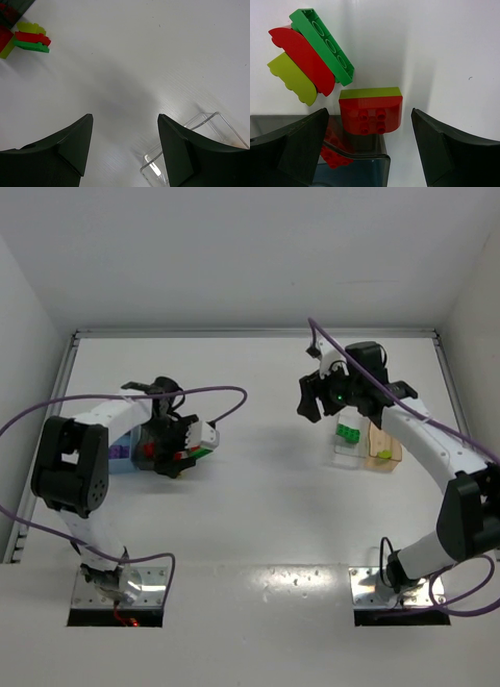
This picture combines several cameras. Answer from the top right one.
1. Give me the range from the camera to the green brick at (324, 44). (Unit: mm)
About 114 mm from the camera.
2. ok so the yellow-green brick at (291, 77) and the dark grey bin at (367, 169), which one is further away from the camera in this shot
The dark grey bin, it's more distant.
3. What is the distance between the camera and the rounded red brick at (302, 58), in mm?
Maybe 117 mm.
